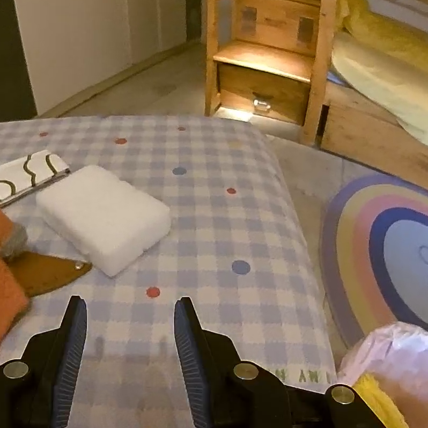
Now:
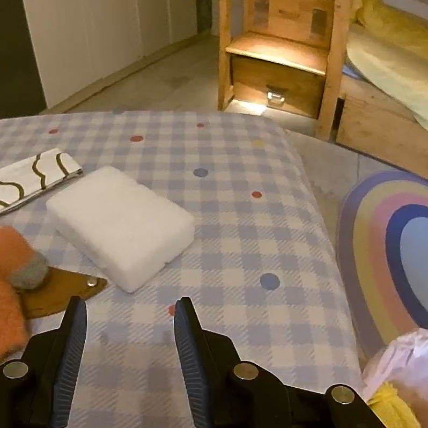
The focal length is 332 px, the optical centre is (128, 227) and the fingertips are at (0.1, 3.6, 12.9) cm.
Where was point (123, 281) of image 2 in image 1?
[105, 266]
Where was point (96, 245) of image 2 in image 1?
[80, 233]
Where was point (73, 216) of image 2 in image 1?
[60, 209]
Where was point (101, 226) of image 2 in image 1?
[86, 217]
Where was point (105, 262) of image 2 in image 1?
[88, 248]
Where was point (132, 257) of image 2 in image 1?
[113, 244]
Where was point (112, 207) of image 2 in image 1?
[96, 201]
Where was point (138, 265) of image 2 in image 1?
[119, 251]
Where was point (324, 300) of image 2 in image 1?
[294, 284]
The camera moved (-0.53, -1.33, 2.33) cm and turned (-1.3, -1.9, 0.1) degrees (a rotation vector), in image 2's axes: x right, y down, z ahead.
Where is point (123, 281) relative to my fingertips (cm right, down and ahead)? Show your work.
Same point in image 1: (105, 266)
Lens distortion: small
With the camera's turn undone = (105, 266) rotated by (1.3, 1.9, -0.1) degrees = (116, 258)
Parallax in y = 258 - 281 = -23 px
Pixels from centre = 258 - 227 = 31 px
Depth = (focal length × move down - pixels from centre × move ahead) / parallax = (332 × (-1.33) - 31 × 2.33) / (-23) = (-441.56 - 72.23) / (-23) = -513.79 / (-23) = 22.3 cm
Right of the camera = (x - centre x) × depth / focal length = (123 - 128) × 22.3 / 332 = -0.3 cm
Down from the camera = (y - centre y) × depth / focal length = (281 - 227) × 22.3 / 332 = 3.6 cm
From the fingertips = (right, down, depth) - fingertips = (-0.3, 3.6, 22.3) - (0.1, 3.6, 12.9) = (-0.4, 0.0, 9.4) cm
Is that point where the fingertips would close? no
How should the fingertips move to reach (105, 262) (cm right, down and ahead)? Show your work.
Same point in image 1: (88, 248)
Lens distortion: small
With the camera's turn undone = (88, 248) rotated by (1.3, 1.9, -0.1) degrees = (99, 240)
Parallax in y = 240 - 262 = -22 px
Pixels from centre = 240 - 227 = 13 px
Depth = (focal length × move down - pixels from centre × move ahead) / parallax = (332 × (-1.33) - 13 × 2.33) / (-22) = (-441.56 - 30.29) / (-22) = -471.85 / (-22) = 21.4 cm
Right of the camera = (x - centre x) × depth / focal length = (105 - 128) × 21.4 / 332 = -1.5 cm
Down from the camera = (y - centre y) × depth / focal length = (262 - 227) × 21.4 / 332 = 2.3 cm
From the fingertips = (right, down, depth) - fingertips = (-1.5, 2.3, 21.4) - (0.1, 3.6, 12.9) = (-1.6, -1.3, 8.5) cm
Is that point where the fingertips would close? no
